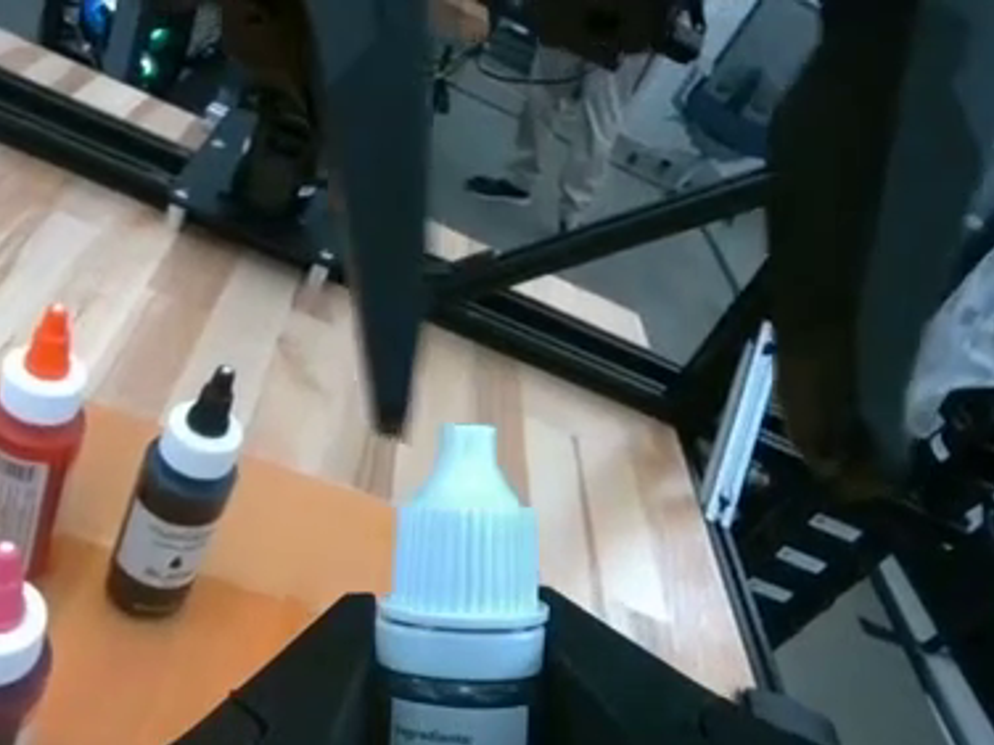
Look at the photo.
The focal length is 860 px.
Verify: width of the white cap @ (466, 550) > 1in? True or false? false
